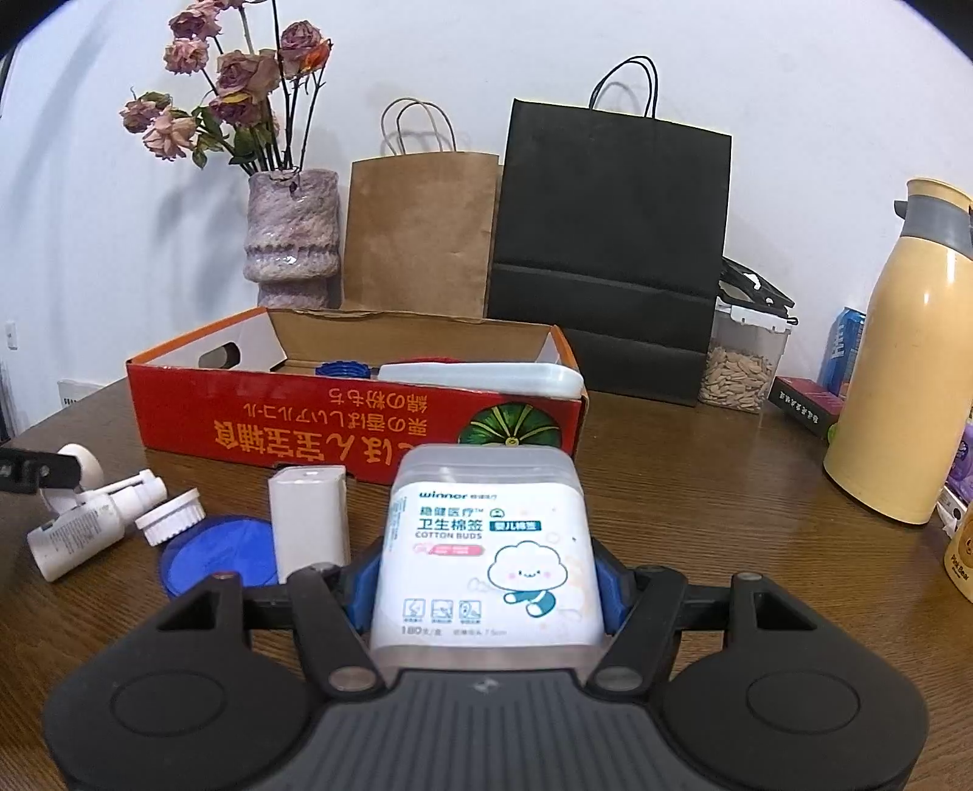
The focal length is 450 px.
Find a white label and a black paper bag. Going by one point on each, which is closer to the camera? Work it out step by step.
White label: at (481, 564), depth ~ 10.7 cm
Black paper bag: at (609, 232), depth ~ 43.8 cm
Depths: 10.7 < 43.8
Closer to the camera: white label
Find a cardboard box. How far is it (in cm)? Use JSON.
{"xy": [231, 391], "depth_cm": 25.5}
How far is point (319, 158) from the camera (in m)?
0.54
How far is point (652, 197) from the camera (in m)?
0.41
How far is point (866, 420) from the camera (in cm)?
30.0
